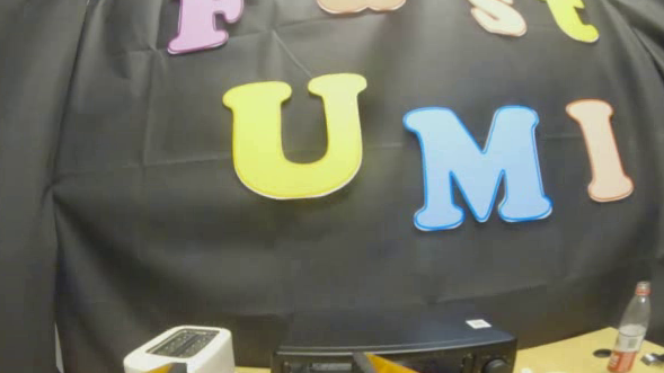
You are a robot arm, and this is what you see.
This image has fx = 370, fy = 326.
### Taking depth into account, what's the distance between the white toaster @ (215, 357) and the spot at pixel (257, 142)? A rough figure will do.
Straight line: 0.55 metres.

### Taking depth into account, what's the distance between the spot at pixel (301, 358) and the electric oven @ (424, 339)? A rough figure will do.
Straight line: 0.18 metres.

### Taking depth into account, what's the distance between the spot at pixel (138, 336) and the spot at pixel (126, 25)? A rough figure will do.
Straight line: 1.13 metres.

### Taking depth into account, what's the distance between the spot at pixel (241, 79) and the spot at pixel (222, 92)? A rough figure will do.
Straight line: 0.07 metres.

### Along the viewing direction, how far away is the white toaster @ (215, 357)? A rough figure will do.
It's roughly 0.51 metres from the lens.

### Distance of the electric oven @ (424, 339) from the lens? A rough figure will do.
The electric oven @ (424, 339) sits about 0.48 metres away.

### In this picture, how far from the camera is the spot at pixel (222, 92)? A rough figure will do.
It's about 0.89 metres away.

